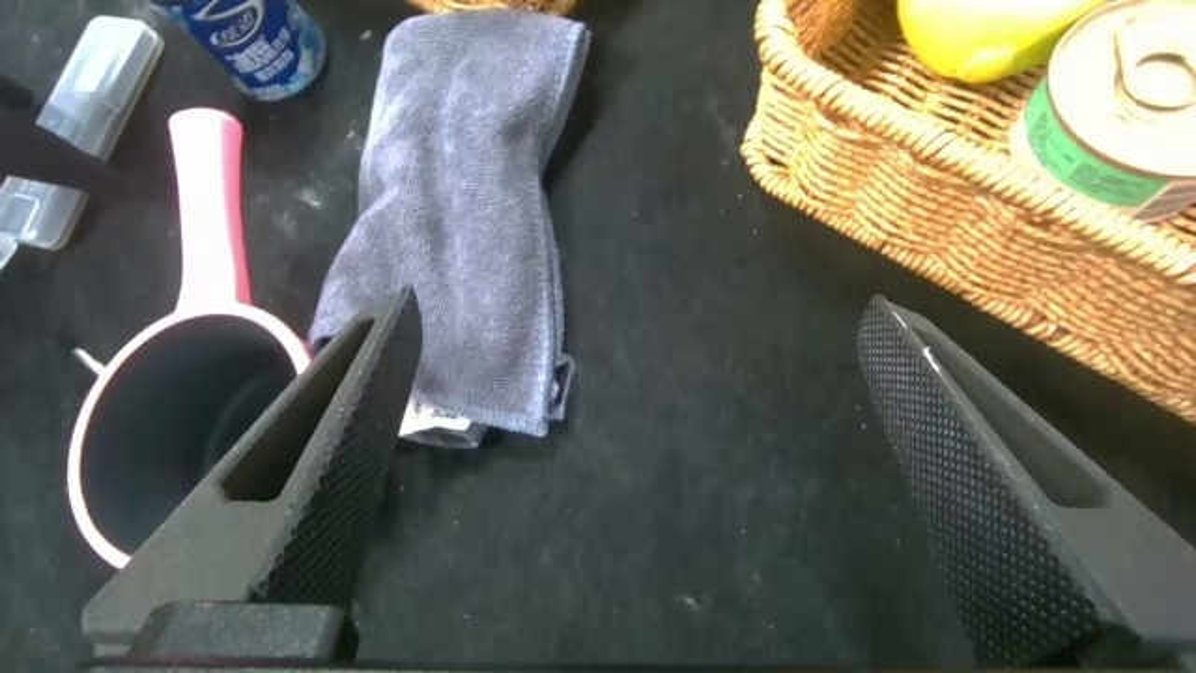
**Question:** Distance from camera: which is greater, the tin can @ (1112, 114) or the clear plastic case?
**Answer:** clear plastic case

